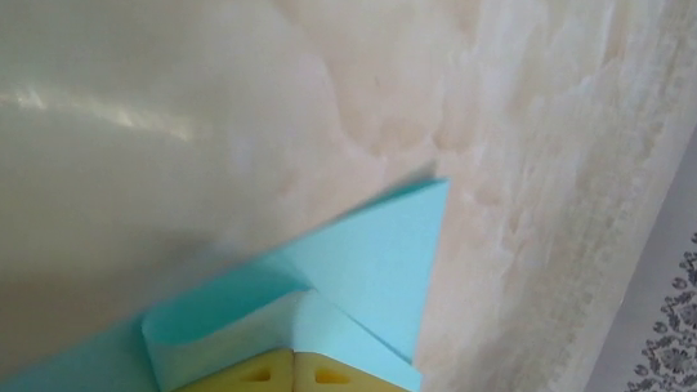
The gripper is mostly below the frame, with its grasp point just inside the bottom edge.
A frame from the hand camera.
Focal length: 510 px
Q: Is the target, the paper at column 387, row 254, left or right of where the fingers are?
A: Right
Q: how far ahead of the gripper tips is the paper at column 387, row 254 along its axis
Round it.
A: ~2 cm
